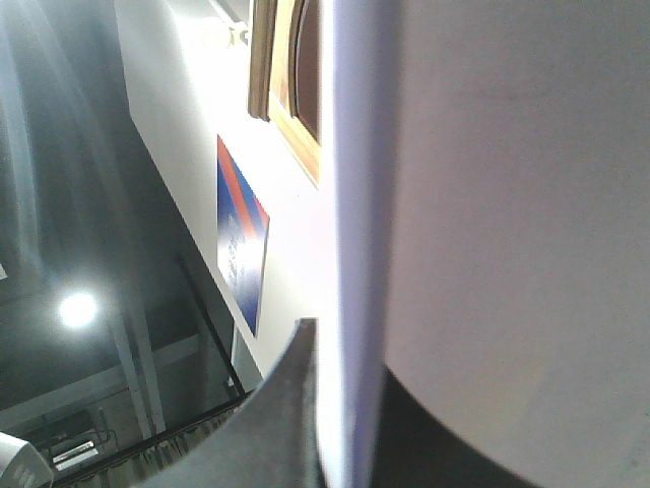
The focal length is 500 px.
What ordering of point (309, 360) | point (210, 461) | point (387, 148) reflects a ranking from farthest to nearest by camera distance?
point (387, 148)
point (309, 360)
point (210, 461)

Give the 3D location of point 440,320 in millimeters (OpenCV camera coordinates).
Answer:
(102, 84, 451)

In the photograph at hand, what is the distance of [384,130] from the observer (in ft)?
1.05

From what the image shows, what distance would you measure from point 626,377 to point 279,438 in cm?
40.9

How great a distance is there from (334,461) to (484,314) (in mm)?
384

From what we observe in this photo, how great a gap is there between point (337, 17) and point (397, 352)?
41.6 centimetres

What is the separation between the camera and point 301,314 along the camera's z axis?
1.07m

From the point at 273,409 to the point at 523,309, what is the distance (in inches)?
14.92

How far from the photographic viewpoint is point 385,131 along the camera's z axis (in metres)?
0.33

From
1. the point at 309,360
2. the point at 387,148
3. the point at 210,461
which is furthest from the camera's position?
the point at 387,148

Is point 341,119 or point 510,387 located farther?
point 510,387

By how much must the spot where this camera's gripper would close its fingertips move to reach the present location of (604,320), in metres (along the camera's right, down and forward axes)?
(0.212, 0.042, 0.266)

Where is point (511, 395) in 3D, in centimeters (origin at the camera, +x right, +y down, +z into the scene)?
(16.3, 14.9, 44.6)

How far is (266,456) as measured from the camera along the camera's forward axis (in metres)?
0.06

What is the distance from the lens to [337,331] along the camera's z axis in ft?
0.35

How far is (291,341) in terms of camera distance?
102 mm

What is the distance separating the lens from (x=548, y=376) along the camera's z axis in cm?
42.4

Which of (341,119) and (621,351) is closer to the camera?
(341,119)

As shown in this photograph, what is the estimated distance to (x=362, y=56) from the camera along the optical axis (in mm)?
150

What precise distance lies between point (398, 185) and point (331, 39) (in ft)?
1.10

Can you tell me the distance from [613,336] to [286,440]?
1.295ft

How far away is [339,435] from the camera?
7.8cm

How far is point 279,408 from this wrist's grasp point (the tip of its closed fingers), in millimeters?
44

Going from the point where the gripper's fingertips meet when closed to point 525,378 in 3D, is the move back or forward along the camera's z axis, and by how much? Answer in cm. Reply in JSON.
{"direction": "forward", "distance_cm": 31.4}

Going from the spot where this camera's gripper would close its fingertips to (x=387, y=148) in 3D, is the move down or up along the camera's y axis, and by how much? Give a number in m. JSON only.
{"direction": "up", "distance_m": 0.086}

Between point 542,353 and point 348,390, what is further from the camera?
point 542,353

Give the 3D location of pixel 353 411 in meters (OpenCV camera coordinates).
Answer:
(0.004, 0.028, 0.077)
